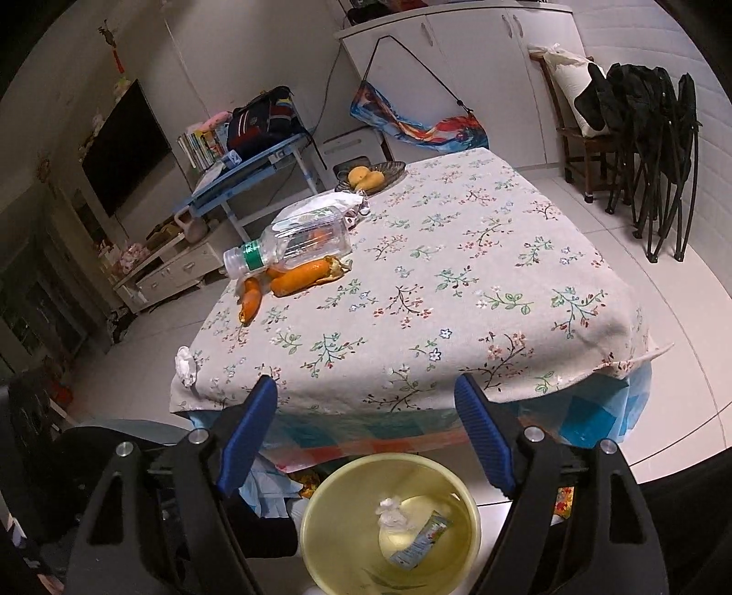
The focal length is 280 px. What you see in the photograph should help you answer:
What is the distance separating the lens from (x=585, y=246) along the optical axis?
0.638ft

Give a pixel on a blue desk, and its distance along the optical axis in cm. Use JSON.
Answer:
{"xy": [256, 170], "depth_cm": 111.6}

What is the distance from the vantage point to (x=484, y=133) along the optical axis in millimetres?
1023

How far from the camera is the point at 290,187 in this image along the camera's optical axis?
59.99 inches

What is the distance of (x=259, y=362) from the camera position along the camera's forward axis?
10.03 inches

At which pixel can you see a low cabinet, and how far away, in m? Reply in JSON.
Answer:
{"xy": [169, 270], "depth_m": 1.677}

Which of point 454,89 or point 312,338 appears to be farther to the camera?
point 454,89

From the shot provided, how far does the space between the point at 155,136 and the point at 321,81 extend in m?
1.242

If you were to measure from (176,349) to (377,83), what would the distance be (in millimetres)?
1705

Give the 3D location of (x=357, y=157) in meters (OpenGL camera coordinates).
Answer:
(-0.043, 0.740, -1.244)

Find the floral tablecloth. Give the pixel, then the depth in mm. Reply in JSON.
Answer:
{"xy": [458, 293], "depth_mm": 226}

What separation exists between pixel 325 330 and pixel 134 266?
7.985 ft

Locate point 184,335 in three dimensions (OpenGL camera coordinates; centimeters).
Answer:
(-105.6, -16.1, -138.3)

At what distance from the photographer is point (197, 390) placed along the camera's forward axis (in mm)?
278

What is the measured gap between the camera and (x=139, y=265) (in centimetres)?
168.8

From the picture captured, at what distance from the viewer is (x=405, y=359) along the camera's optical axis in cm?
19.9

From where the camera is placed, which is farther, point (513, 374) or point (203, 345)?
point (203, 345)

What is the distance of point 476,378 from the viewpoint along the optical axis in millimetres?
190

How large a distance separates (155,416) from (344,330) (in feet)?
4.274

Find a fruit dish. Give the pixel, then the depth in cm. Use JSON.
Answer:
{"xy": [371, 176], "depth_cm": 47.9}

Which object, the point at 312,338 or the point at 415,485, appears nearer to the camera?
the point at 312,338
